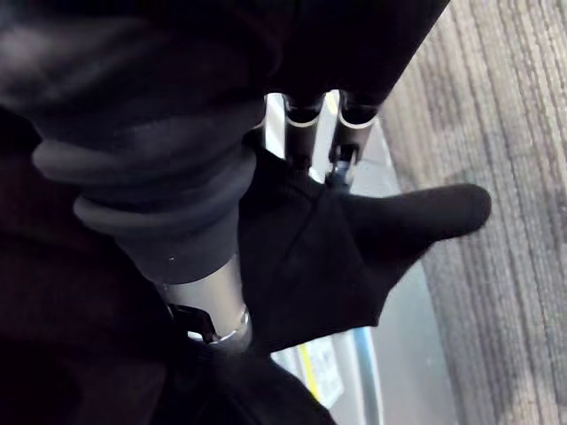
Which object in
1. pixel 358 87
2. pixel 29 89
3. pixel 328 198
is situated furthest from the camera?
pixel 328 198

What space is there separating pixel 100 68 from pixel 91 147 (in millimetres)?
15

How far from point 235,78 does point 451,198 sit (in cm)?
11.0

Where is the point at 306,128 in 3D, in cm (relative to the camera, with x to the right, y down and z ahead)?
(1.2, -4.0, 11.2)

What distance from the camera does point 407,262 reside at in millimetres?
126

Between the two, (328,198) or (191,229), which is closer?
(191,229)

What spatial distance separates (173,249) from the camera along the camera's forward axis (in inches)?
2.36

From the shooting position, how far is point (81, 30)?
0.036 metres

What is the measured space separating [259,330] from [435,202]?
0.094m

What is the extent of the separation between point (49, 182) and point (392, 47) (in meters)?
0.095

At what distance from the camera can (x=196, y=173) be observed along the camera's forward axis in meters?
0.055

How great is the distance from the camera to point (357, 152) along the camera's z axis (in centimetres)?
12.1

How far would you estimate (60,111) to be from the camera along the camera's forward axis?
0.042 m

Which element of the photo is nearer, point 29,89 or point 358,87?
point 29,89

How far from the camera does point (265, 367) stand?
0.097 meters

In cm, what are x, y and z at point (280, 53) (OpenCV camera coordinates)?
(0.1, -3.2, 5.1)

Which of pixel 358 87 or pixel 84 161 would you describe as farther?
pixel 358 87

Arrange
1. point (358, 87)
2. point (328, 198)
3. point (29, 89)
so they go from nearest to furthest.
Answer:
point (29, 89), point (358, 87), point (328, 198)

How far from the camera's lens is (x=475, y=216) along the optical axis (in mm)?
119

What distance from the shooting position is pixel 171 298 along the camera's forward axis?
69mm

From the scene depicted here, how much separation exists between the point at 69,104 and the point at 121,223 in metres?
0.024

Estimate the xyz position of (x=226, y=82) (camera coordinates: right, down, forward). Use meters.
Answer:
(-0.009, -0.026, 0.049)
